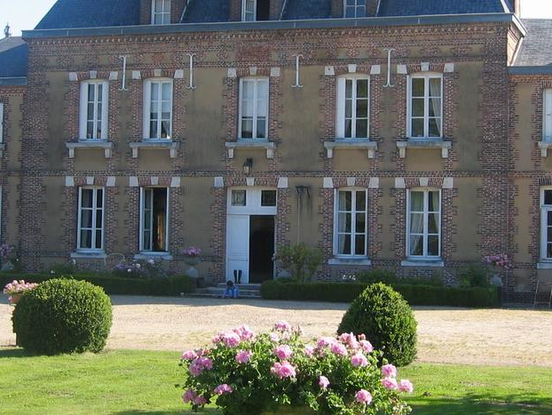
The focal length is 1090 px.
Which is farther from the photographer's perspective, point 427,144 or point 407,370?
point 427,144

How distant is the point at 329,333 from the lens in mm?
19249

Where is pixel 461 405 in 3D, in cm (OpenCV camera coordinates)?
(213, 227, 1274)

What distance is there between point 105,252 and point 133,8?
23.4 feet

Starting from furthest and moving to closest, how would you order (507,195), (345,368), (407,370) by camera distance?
(507,195), (407,370), (345,368)

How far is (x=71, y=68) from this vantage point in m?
31.5

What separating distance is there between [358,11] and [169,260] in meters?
8.60

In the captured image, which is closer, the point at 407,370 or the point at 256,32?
the point at 407,370

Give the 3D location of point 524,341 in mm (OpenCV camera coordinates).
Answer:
(4389, 2356, 19426)

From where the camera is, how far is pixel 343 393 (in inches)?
257

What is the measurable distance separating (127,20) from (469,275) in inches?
479

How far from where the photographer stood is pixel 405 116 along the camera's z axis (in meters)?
29.0

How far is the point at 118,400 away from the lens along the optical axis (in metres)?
12.8

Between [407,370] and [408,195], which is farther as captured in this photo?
[408,195]

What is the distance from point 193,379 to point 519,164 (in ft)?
74.6

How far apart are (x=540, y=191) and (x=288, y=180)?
6667mm

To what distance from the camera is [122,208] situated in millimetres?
31110

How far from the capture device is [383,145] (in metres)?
29.1

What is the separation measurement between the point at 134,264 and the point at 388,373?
2444cm

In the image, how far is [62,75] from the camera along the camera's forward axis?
3162 cm

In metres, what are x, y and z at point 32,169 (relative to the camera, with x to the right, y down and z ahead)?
(-7.08, -1.11, 31.83)

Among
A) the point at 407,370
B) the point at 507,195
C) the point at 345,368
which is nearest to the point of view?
the point at 345,368

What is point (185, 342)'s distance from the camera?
61.1 ft
